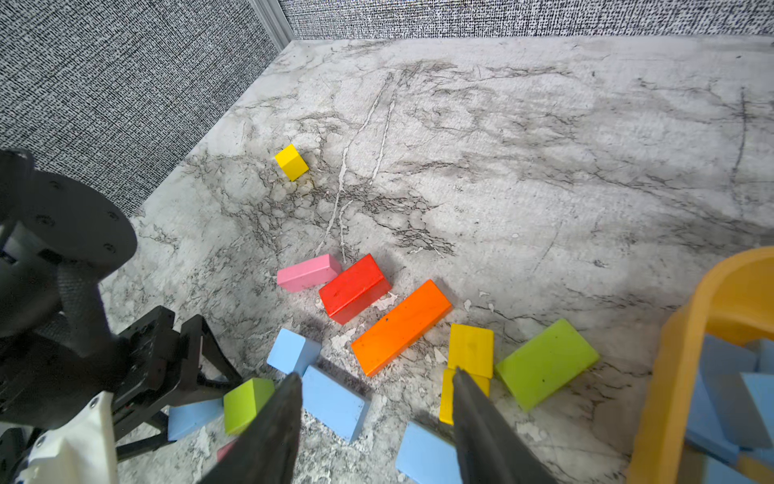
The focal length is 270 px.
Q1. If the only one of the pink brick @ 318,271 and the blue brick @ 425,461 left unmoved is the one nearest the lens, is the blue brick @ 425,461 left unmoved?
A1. Yes

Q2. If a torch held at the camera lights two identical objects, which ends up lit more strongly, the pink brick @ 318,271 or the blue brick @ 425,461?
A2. The blue brick

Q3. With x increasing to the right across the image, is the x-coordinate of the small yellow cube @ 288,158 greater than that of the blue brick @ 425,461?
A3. No

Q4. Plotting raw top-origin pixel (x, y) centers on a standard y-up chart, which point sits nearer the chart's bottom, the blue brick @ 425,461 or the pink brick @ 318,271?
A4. The pink brick

